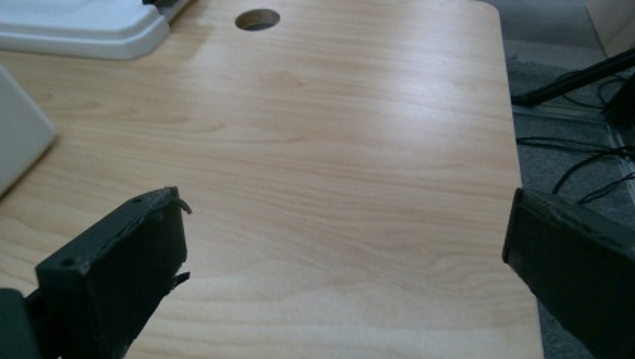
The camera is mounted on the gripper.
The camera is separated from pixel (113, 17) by 31.1 centimeters.
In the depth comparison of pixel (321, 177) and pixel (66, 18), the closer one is pixel (321, 177).
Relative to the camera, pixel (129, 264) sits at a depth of 6.5 centimeters.
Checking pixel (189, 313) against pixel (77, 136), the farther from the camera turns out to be pixel (77, 136).
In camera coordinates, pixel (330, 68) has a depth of 29.3 centimeters.
